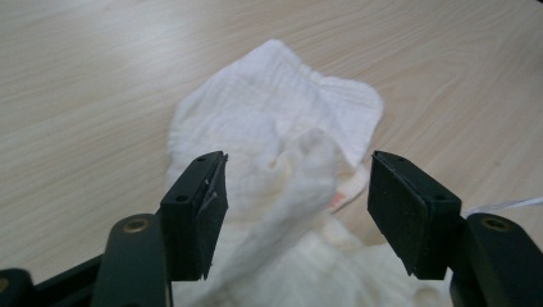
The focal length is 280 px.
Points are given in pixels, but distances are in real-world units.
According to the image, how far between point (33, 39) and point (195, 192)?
0.850 ft

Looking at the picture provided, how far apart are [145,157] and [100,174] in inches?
1.11

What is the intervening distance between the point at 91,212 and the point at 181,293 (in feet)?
0.236

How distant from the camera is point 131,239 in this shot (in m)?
0.061

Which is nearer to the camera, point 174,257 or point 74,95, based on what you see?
point 174,257

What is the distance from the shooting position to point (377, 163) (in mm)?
97

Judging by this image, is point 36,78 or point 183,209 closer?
point 183,209

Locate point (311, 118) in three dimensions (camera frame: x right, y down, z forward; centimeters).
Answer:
(3.3, -2.9, 22.9)

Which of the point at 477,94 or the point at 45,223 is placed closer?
the point at 45,223

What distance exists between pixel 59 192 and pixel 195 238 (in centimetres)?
14.7

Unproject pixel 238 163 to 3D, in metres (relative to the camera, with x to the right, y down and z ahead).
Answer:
(-0.023, 0.007, 0.196)

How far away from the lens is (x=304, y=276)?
0.162m

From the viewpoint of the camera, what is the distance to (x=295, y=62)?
10.42 inches

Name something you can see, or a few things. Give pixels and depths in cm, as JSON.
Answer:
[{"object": "cloth", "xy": [282, 128], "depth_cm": 21.8}]

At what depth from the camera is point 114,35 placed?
0.246 meters

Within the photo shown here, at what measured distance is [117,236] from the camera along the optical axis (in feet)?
0.204

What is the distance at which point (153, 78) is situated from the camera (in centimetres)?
22.6

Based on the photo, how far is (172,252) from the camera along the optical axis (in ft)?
0.226
